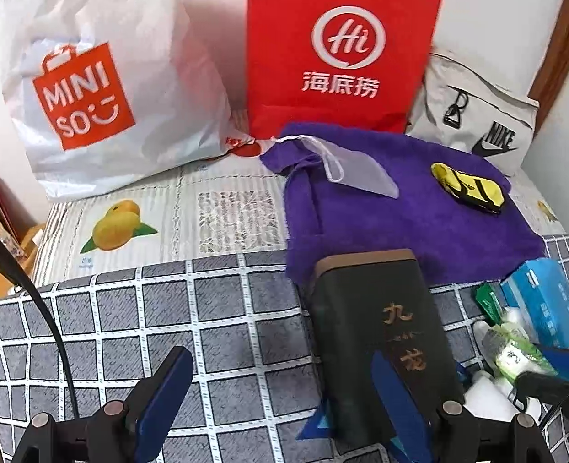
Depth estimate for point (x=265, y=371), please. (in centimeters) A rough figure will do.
18 cm.
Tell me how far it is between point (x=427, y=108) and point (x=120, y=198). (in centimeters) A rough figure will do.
44 cm.
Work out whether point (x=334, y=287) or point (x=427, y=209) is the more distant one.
Point (x=427, y=209).
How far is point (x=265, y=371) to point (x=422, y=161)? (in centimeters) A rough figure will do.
35 cm.
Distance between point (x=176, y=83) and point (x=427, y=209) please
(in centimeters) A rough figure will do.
30 cm.
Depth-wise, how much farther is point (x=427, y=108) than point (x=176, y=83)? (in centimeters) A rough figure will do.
15 cm.
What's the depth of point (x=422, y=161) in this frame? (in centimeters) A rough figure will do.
37 cm.
